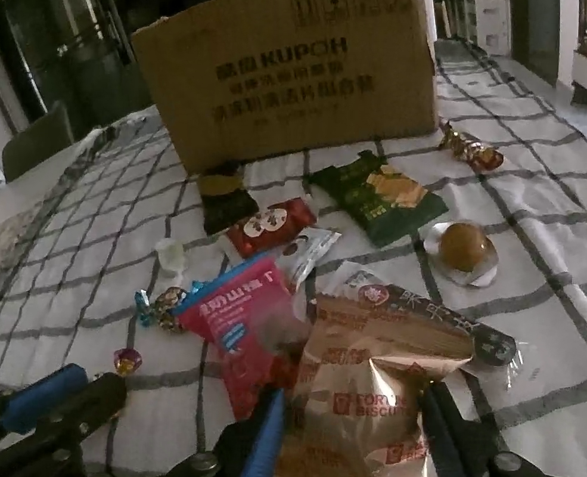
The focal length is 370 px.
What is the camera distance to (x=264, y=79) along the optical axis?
26.8cm

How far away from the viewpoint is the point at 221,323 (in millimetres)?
157

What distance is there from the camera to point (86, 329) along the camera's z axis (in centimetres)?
22.2

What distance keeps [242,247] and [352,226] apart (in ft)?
0.219

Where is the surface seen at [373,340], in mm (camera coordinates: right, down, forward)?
(26, 33, 115)

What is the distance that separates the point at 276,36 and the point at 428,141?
0.475 feet

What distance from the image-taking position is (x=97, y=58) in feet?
4.770

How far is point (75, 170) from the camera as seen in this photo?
544mm

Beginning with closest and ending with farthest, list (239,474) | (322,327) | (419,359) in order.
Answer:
1. (239,474)
2. (419,359)
3. (322,327)

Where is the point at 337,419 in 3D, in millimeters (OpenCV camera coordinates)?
(12, 54, 101)

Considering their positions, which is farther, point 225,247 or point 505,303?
point 225,247

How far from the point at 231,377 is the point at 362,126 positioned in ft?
0.727

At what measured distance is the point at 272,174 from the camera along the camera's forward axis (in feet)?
0.968

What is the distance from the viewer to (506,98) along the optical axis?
12.30 inches

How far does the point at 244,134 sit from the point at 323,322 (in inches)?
8.56

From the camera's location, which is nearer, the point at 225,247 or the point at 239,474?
the point at 239,474

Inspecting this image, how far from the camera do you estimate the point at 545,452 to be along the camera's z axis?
0.092m

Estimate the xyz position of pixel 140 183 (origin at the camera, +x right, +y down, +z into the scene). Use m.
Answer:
(-0.169, -0.064, 0.378)

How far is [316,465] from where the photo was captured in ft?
0.339

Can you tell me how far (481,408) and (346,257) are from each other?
0.109 m

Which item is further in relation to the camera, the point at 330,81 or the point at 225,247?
the point at 330,81

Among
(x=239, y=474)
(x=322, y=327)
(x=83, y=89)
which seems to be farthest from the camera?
(x=83, y=89)

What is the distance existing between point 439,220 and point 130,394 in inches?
7.83
